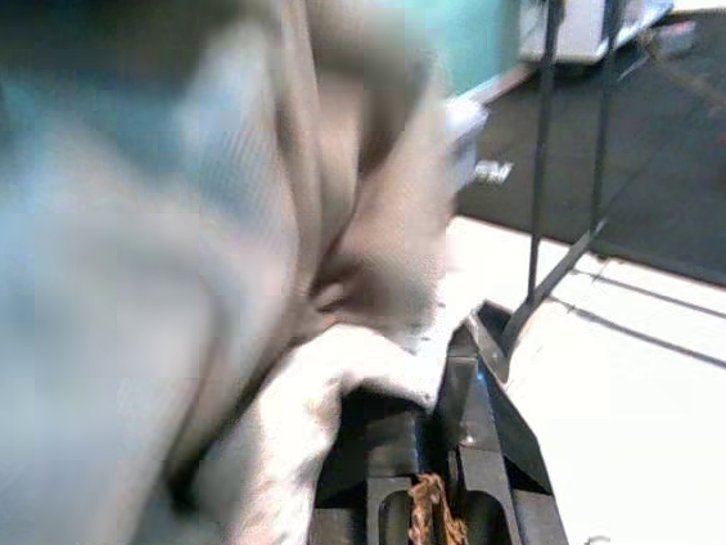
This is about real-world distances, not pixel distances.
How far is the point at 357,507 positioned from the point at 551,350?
981 mm

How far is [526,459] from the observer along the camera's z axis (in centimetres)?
6.8

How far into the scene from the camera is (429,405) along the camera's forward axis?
0.072 m

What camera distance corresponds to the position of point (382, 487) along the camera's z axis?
6.7cm

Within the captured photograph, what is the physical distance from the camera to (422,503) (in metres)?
0.065

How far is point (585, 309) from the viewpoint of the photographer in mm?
1007

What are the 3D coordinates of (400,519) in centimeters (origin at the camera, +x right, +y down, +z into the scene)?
(0.5, 3.1, 6.4)

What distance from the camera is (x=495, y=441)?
66mm

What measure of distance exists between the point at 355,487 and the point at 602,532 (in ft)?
2.829

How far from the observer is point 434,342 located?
0.078 metres

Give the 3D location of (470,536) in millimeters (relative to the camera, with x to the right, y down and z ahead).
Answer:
(13, 33, 64)

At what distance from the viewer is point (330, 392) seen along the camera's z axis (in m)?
0.070

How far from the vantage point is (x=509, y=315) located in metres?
1.003

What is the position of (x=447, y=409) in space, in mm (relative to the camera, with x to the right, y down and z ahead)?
(12, 19, 71)
